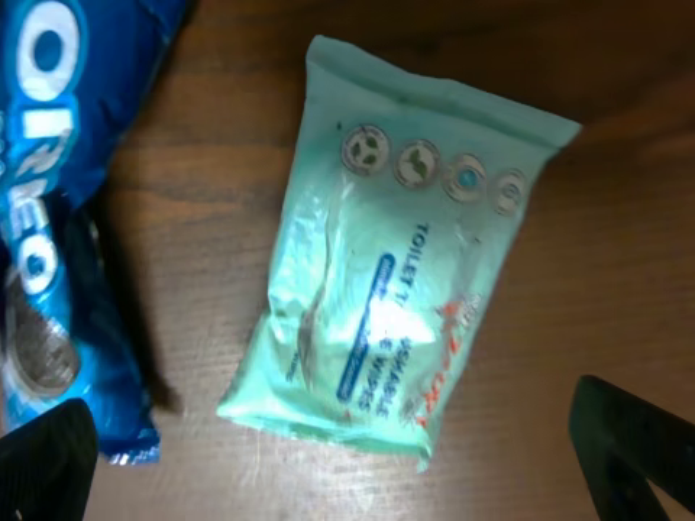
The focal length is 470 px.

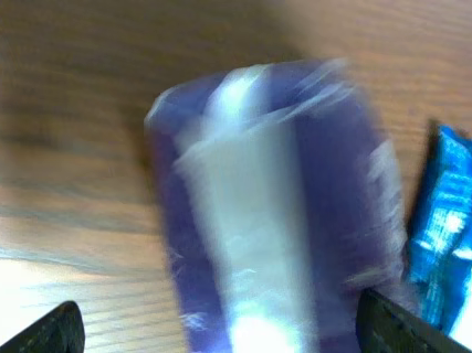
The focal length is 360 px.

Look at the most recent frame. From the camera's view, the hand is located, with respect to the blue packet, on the left.
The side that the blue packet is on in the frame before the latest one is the left.
